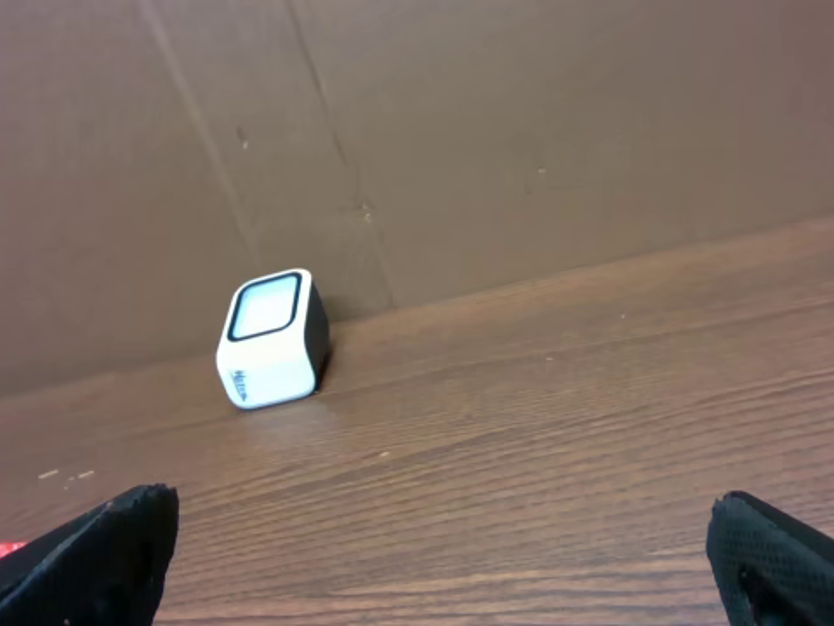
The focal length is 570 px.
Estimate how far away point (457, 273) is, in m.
0.644
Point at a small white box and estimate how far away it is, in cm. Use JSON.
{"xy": [271, 350], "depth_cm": 52.2}
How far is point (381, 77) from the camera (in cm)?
56.1
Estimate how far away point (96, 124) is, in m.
0.612
